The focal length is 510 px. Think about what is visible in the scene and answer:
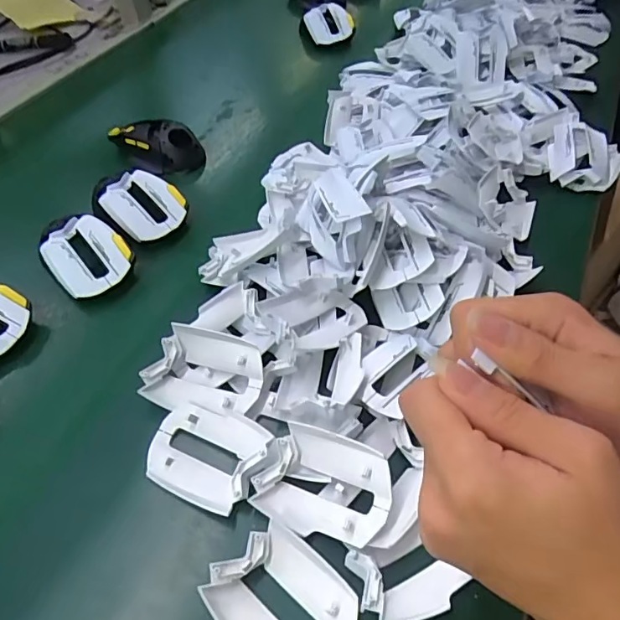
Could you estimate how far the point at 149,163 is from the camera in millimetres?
559

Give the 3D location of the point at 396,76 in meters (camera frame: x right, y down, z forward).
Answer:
(0.105, -0.282, 0.620)

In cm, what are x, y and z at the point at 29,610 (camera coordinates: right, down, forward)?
(-16.2, 17.4, 29.7)

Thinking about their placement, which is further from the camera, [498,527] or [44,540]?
[44,540]

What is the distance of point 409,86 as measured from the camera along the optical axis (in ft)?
1.903

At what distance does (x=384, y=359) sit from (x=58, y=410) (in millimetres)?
245

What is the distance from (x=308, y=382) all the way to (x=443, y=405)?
16.9 cm

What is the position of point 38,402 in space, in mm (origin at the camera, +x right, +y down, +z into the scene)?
(-204, 70, 386)

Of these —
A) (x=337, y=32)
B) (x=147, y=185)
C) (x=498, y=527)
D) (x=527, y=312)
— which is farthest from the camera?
(x=337, y=32)

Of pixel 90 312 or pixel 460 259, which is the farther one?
pixel 90 312

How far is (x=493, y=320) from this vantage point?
0.222 meters

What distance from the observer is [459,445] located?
0.191 m

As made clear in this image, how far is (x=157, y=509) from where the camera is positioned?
1.062 ft

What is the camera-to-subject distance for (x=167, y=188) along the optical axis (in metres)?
0.489

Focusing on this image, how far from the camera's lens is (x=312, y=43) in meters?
0.740

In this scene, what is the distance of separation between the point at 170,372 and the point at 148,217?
17.9 centimetres

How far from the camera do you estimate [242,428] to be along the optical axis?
0.338 m

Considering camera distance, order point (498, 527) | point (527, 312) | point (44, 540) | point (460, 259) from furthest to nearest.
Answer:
point (460, 259) > point (44, 540) > point (527, 312) > point (498, 527)

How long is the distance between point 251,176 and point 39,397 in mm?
312

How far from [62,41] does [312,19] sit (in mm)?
367

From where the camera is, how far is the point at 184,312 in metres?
0.424

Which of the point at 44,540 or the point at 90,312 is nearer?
the point at 44,540

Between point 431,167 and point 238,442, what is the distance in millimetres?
279
